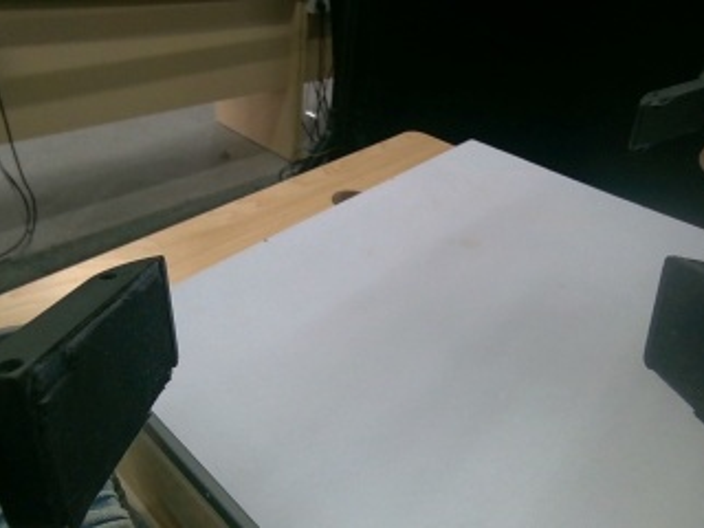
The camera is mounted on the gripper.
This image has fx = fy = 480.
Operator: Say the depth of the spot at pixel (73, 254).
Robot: 147.9 centimeters or so.
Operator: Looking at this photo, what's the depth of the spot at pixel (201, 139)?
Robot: Somewhere near 217.0 centimeters.
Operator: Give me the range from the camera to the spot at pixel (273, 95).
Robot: Close to 198.8 centimeters.
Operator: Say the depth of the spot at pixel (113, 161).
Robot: The camera is 194.3 centimeters from the spot at pixel (113, 161).
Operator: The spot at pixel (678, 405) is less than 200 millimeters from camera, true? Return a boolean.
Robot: False
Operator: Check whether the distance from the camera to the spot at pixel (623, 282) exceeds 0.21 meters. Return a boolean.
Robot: True
